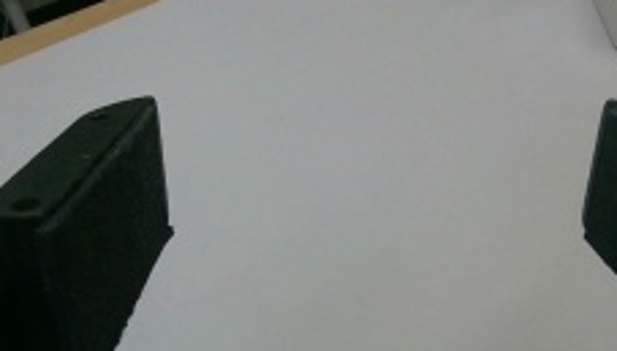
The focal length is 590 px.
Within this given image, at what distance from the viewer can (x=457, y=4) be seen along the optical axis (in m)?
0.41

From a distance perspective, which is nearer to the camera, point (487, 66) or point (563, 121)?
point (563, 121)

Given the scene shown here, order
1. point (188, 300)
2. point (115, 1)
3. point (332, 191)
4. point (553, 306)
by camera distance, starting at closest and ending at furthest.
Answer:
point (553, 306) < point (188, 300) < point (332, 191) < point (115, 1)

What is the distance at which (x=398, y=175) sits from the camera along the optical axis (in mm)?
279

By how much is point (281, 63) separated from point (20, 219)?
0.32 m

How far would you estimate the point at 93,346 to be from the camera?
0.275 feet

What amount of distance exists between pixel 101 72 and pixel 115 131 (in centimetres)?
34.0

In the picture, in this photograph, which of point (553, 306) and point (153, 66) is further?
point (153, 66)

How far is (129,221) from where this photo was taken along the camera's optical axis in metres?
0.09

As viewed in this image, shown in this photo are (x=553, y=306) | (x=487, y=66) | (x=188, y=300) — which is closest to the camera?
(x=553, y=306)

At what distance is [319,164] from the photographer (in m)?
0.29

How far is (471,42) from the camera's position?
0.37 meters

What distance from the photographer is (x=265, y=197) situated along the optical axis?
0.920 ft

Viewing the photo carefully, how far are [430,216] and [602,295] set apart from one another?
7.4 cm

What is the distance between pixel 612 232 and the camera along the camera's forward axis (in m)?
0.10

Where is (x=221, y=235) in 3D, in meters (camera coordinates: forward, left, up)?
(0.266, 0.038, -0.026)

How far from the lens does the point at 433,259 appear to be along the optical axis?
0.774ft

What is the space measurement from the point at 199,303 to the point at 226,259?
0.02 m

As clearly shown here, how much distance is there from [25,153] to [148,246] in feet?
0.90

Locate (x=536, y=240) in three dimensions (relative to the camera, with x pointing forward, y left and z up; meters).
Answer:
(0.235, -0.092, -0.026)

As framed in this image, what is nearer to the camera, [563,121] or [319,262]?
[319,262]

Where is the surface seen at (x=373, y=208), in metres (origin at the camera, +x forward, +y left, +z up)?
(0.264, -0.029, -0.014)

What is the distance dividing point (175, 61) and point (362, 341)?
261 millimetres
